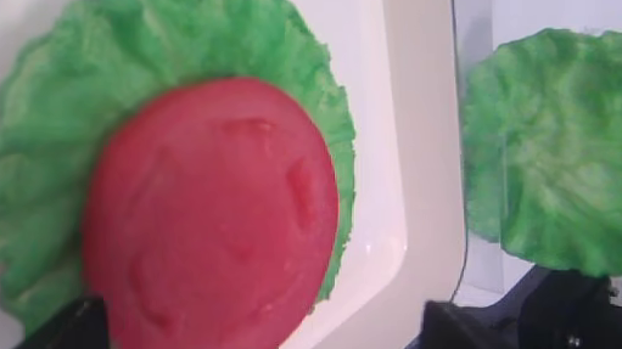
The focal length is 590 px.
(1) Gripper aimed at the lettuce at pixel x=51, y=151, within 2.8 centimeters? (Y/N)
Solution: N.
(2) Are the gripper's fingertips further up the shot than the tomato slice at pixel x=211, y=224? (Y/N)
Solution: N.
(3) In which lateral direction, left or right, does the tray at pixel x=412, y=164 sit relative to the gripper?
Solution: The tray at pixel x=412, y=164 lies to the gripper's right.
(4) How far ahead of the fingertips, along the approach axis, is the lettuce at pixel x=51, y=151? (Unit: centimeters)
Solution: To be level with the lettuce at pixel x=51, y=151, the gripper must still advance 2.0 centimeters.
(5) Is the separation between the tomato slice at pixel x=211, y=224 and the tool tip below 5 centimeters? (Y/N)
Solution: Y.
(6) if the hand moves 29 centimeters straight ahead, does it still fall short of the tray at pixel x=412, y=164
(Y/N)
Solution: N.
